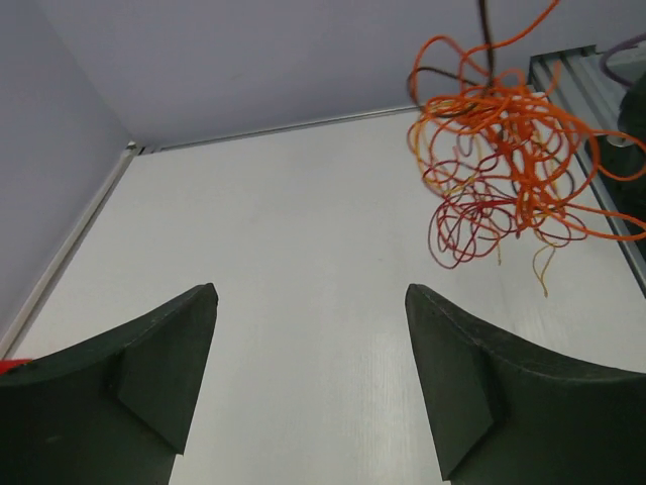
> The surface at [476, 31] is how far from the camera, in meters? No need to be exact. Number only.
0.58
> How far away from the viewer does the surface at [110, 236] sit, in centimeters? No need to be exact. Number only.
59
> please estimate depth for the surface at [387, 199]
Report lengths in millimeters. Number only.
507
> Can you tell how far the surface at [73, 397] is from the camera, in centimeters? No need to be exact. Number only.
7
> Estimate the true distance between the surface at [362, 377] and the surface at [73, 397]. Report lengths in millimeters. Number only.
321
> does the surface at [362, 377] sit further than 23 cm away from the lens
yep
